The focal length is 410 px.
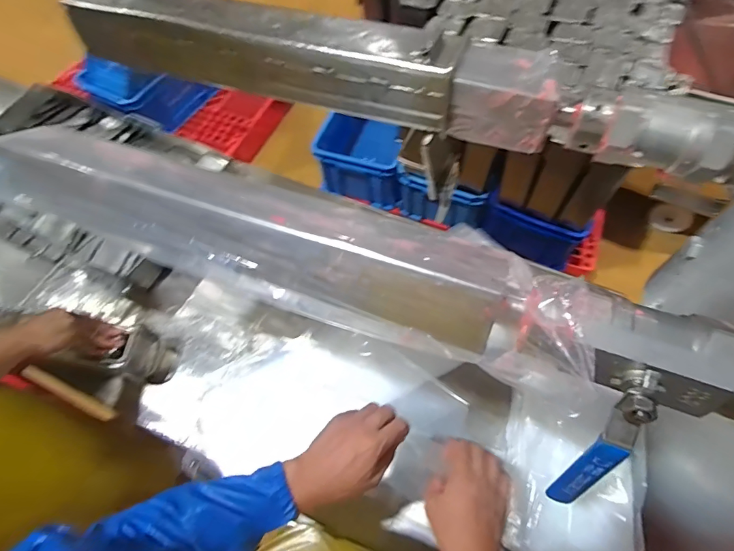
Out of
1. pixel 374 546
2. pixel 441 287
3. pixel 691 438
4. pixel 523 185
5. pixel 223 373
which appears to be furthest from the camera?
pixel 523 185

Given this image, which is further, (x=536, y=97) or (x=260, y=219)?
(x=536, y=97)

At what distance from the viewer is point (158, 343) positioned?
92.5 cm

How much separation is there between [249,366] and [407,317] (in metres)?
0.63

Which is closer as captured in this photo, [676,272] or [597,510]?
[676,272]

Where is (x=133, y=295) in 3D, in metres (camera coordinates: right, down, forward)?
(-0.551, 0.048, 1.012)

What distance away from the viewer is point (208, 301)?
3.411ft

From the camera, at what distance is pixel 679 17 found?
1288 millimetres

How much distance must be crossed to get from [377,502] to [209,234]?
61.0cm

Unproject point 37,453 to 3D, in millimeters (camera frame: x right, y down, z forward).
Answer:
(-690, 373, 906)

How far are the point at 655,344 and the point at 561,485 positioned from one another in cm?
18.5

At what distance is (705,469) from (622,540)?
0.599 feet

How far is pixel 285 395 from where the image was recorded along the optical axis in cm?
91.4

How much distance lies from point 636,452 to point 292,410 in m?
0.66

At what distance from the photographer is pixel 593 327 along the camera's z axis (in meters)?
0.34

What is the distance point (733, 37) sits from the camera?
1.69 meters

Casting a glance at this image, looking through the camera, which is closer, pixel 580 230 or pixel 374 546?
pixel 374 546

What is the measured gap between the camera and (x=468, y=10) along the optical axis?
140.6 centimetres

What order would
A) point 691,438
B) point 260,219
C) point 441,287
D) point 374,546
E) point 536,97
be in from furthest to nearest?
1. point 374,546
2. point 691,438
3. point 536,97
4. point 260,219
5. point 441,287

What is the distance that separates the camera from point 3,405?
2.803 feet

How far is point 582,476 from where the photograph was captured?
39.1cm

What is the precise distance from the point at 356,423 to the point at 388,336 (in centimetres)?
18.2

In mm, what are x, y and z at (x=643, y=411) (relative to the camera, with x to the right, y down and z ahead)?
(217, 107, 316)
